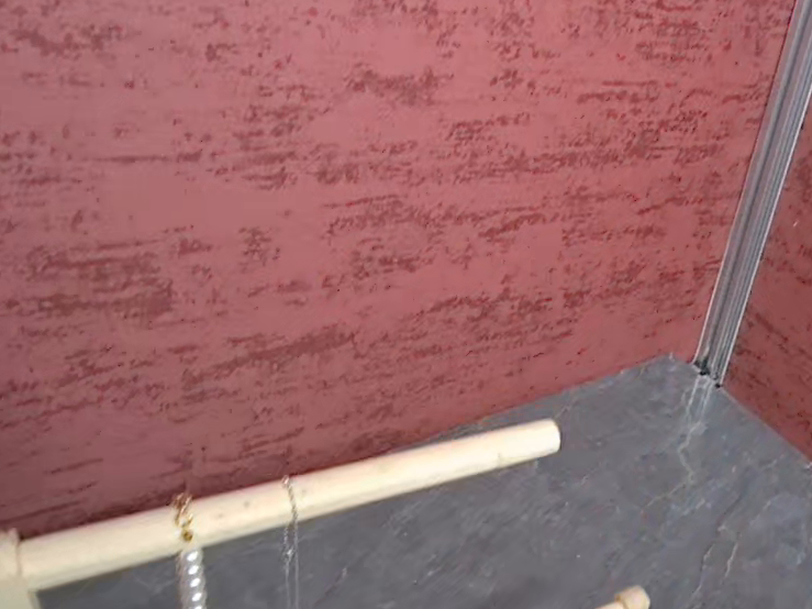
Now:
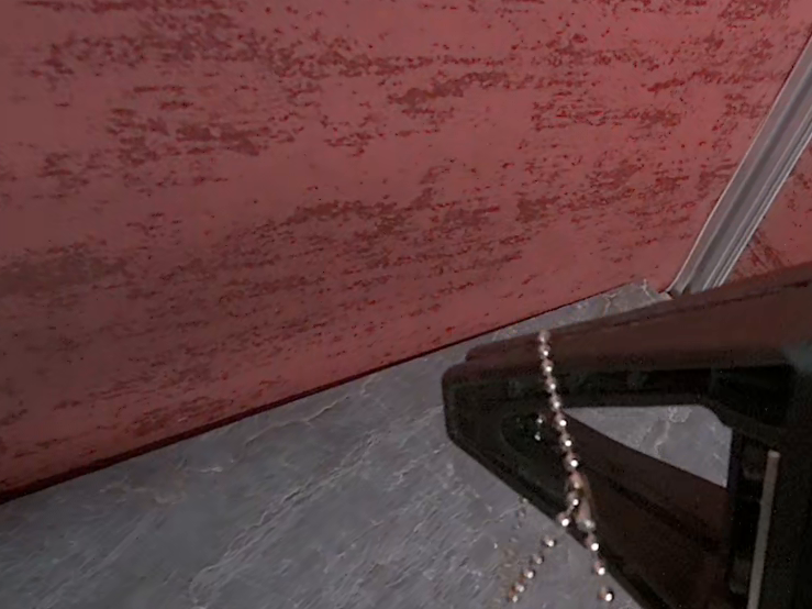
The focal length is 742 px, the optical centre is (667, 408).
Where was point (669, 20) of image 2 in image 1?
[639, 169]
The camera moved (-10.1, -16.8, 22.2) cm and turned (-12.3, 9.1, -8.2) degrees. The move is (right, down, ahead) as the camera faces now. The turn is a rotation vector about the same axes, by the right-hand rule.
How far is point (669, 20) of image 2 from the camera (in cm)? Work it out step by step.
In image 1: (639, 169)
Lens distortion: small, but non-square pixels can throw off triangulation
Depth ~ 45.7 cm
